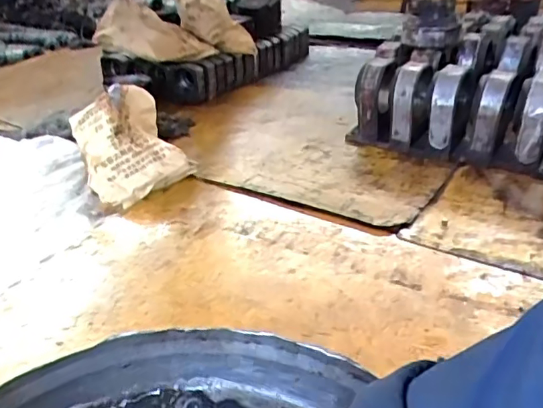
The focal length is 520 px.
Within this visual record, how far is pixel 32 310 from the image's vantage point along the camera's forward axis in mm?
1230

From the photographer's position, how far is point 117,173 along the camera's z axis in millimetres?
1621

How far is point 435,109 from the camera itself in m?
2.058

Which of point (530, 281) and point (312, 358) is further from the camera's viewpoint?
point (530, 281)

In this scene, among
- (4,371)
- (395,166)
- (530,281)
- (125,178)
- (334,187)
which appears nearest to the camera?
(4,371)

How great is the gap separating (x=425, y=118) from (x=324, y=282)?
129.4cm

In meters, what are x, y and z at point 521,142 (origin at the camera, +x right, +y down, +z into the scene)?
(0.878, -0.215, 1.813)

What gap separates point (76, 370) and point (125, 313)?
1.994 feet

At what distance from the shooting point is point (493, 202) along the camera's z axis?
1.703m

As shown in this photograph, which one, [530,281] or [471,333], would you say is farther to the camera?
[530,281]

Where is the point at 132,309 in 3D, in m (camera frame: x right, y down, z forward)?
(-0.319, 0.241, 1.186)

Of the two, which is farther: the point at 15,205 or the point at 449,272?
the point at 15,205

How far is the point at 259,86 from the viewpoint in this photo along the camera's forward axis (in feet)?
9.183

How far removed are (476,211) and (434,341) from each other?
0.704 m

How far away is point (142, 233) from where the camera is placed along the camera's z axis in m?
1.513

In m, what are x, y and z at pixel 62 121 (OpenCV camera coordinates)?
(-0.844, -0.332, 2.089)

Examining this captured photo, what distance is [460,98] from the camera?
82.72 inches

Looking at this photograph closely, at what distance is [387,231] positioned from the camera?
1519 mm

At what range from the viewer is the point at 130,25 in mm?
2229

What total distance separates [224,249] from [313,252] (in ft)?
0.810

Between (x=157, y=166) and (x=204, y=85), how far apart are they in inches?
37.00

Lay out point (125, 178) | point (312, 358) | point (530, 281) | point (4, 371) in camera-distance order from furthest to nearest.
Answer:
point (125, 178)
point (530, 281)
point (4, 371)
point (312, 358)

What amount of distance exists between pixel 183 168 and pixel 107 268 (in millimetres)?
507
